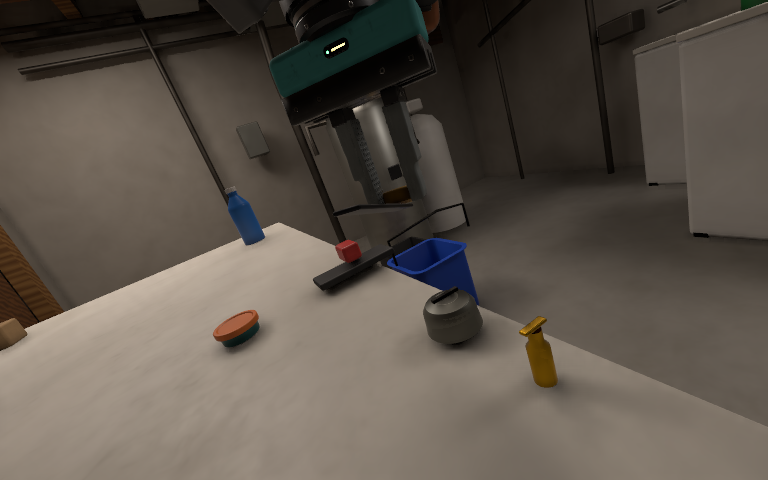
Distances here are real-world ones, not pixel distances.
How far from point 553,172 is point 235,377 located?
13.332ft

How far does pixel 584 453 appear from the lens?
0.18 meters

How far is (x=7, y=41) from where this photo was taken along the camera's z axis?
2.34m

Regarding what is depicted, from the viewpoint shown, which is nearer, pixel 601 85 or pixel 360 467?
pixel 360 467

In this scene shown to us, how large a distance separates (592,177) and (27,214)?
491.5 centimetres

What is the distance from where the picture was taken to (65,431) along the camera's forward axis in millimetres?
391

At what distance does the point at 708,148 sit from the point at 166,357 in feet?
7.13

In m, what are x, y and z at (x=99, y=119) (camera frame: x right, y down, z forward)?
(-2.395, -1.015, 2.680)

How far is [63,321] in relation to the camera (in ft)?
3.46

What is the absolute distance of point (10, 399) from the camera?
55.6cm

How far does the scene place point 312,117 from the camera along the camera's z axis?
0.24 metres

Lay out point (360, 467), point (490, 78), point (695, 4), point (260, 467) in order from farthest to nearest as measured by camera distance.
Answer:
point (490, 78) → point (695, 4) → point (260, 467) → point (360, 467)

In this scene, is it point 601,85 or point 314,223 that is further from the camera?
point 314,223

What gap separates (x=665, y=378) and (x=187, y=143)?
3.63 metres

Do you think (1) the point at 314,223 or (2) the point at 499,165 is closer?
(1) the point at 314,223

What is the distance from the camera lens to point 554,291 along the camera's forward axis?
1639 millimetres

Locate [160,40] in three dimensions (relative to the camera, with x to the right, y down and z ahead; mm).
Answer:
(-1967, -1756, 2802)

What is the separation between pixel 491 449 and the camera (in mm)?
197

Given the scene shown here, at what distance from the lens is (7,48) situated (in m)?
2.33

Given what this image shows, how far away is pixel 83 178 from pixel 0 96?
0.73m

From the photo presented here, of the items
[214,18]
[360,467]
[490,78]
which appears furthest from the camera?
[490,78]

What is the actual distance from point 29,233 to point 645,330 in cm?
411.4

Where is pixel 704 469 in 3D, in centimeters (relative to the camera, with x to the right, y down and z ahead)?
(15.5, 11.1, 15.4)
